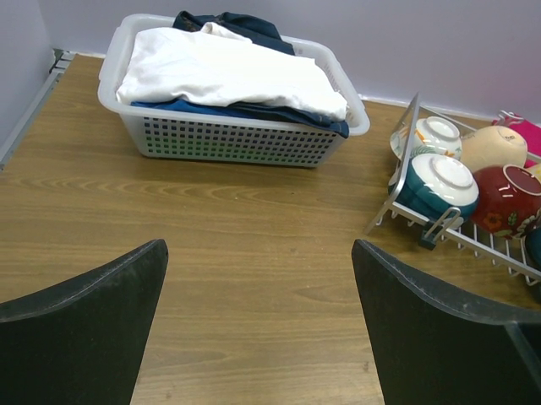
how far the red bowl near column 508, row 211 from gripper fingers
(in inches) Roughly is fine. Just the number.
17
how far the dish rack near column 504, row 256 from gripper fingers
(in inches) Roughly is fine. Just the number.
15
